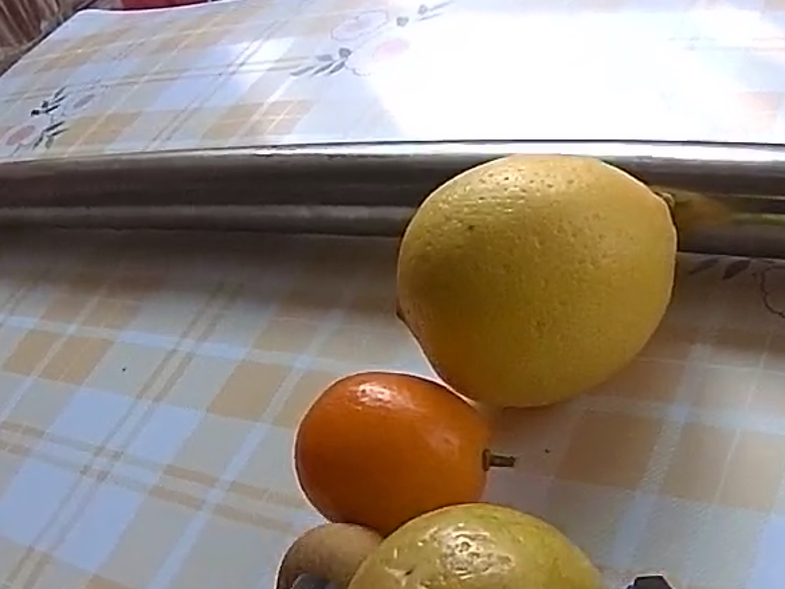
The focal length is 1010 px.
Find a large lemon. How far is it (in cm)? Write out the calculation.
Pixel: (532, 273)
Edges: (397, 281), (672, 281)
Size in pixels = 672 - 397 = 275 px
Actual size ≈ 5.9 cm
Distance from the camera = focal length · actual size / size in pixels = 1010 · 5.9 / 275 = 21.7 cm
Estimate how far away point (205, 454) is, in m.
0.259
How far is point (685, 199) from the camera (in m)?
0.237
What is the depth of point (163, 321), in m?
0.309
